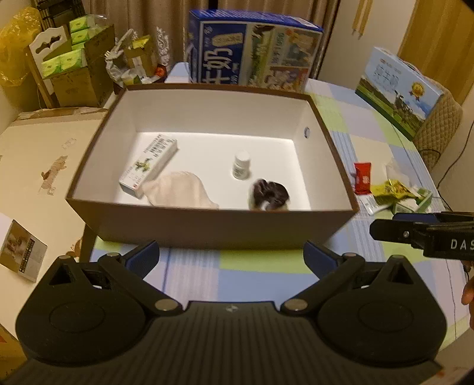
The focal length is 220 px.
The physical width of the medicine carton seen at x=149, y=164 comes out to 2 inches.
Between the dark scrunchie seen at x=269, y=197 and the red sachet seen at x=363, y=179, the one lying at greater depth is the red sachet.
Between the small white bottle seen at x=241, y=165 and the brown box seen at x=207, y=228, the nearer to the camera turns out to be the brown box.
In the comparison between the medicine carton seen at x=149, y=164 and the pale cloth seen at x=177, y=192, the closer to the camera is the pale cloth.
